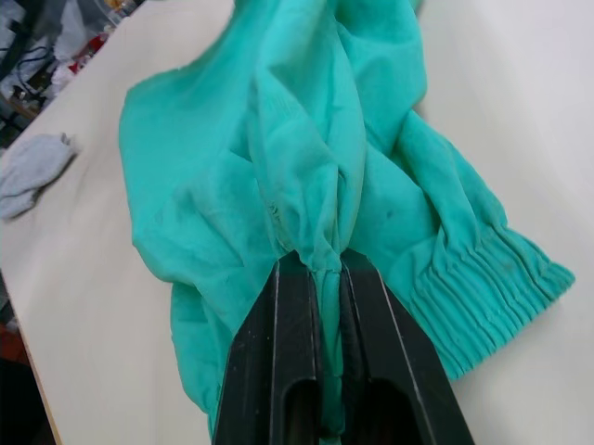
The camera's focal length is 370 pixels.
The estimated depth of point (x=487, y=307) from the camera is 93 millimeters.
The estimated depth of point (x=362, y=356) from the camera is 61 millimeters.
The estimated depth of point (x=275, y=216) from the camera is 93 millimeters.
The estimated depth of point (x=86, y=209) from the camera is 356 millimeters.
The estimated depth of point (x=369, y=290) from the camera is 71 millimeters.
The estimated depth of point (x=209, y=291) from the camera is 118 millimeters.
